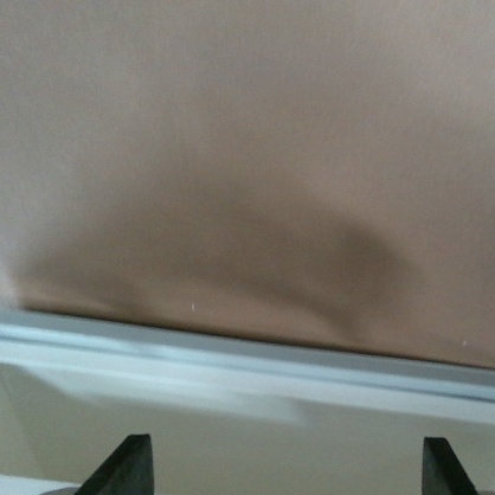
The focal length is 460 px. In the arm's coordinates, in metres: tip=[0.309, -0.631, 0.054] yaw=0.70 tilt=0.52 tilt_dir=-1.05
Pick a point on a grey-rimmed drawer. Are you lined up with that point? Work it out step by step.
Grey-rimmed drawer: at (290, 357)
Spot straight below the gripper: (303, 367)
Gap right in the picture ≈ -0.007 m
Gap up in the picture ≈ 0.002 m
Picture right, in the arm's axes = (cos(yaw), sin(yaw)) = (cos(0.70), sin(0.70)) = (0.765, 0.644)
Picture up, in the arm's axes = (-sin(yaw), cos(yaw)) = (-0.644, 0.765)
Move = gap right × picture right + gap up × picture up = -0.007 × (0.765, 0.644) + 0.002 × (-0.644, 0.765) = (-0.007, -0.003) m
Target = tip + move = (0.309, -0.631) + (-0.007, -0.003) = (0.302, -0.634) m
Length of the move = √((-0.007)² + (-0.003)²) = 0.008 m
Lined up (within 0.02 m)? 0.008 < 0.02, so yes
